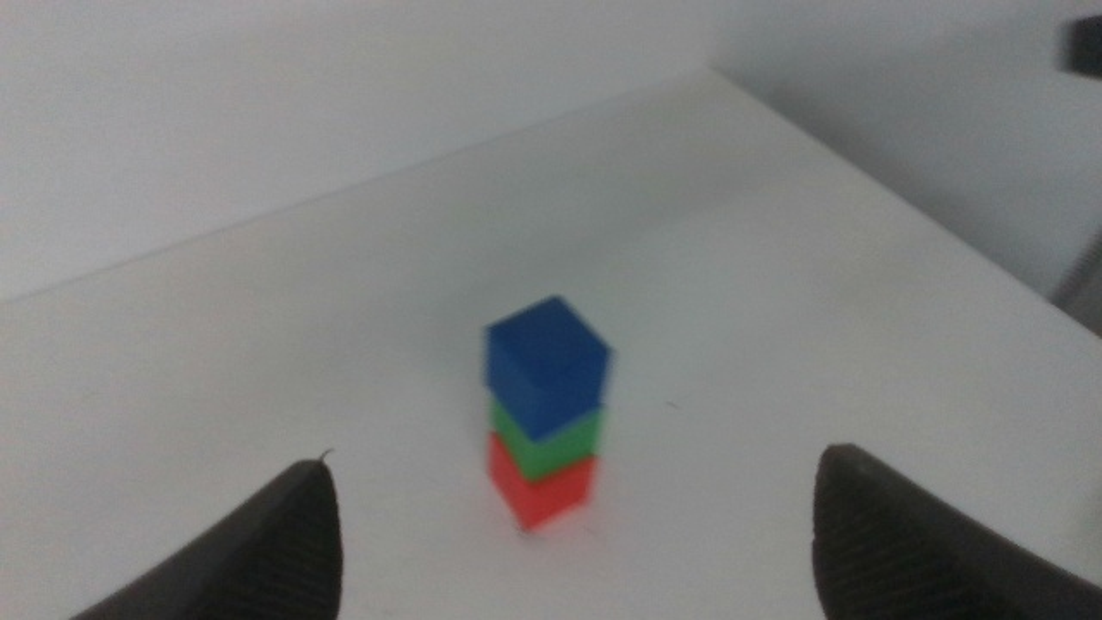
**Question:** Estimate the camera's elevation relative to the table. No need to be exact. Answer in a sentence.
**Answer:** The lens's height over the table is 18 inches.

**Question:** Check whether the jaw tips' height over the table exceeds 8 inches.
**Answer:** yes

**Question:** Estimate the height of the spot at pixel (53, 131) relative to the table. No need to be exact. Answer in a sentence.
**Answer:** Relative to the table, the height of the spot at pixel (53, 131) is 5 inches.

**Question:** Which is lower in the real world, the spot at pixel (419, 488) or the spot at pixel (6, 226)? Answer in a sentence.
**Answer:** Of the spot at pixel (419, 488) and the spot at pixel (6, 226), the spot at pixel (419, 488) is lower.

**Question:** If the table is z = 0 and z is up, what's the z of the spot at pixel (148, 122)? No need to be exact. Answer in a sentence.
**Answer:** The spot at pixel (148, 122) is 4 inches above the table.

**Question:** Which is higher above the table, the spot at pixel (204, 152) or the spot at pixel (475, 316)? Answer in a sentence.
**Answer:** Of the spot at pixel (204, 152) and the spot at pixel (475, 316), the spot at pixel (204, 152) is higher.

